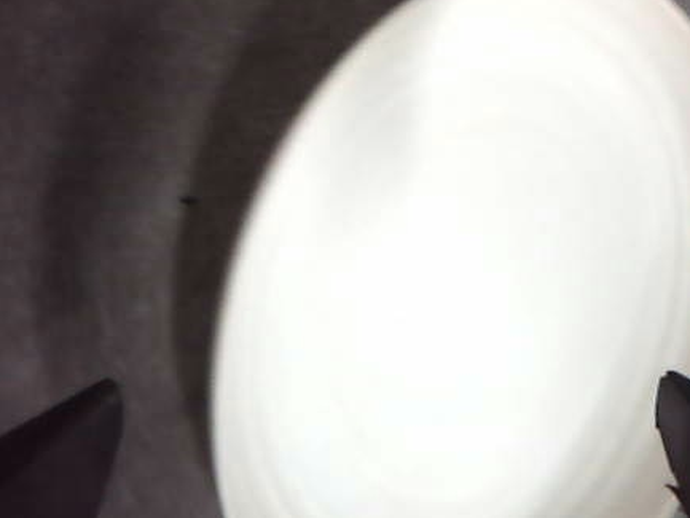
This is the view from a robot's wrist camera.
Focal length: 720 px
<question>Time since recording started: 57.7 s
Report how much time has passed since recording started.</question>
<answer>57.7 seconds have passed since recording started.</answer>
<question>Could you tell me how far apart the surface at (360,486) and the white plate at (477,286) really are? I need it in millimeters.</question>
<answer>67 mm.</answer>
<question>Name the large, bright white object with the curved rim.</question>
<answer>a white plate</answer>
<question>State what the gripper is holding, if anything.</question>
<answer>nothing</answer>
<question>Need the farther of the surface at (609,147) and the surface at (104,195) from the camera.</question>
<answer>The surface at (609,147).</answer>
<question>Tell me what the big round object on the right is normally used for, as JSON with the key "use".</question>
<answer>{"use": "serving or holding food"}</answer>
<question>Distance from camera to the white plate at (477,286) minus distance to the surface at (19,53): what is it? I need it in millimeters.</question>
<answer>75 mm.</answer>
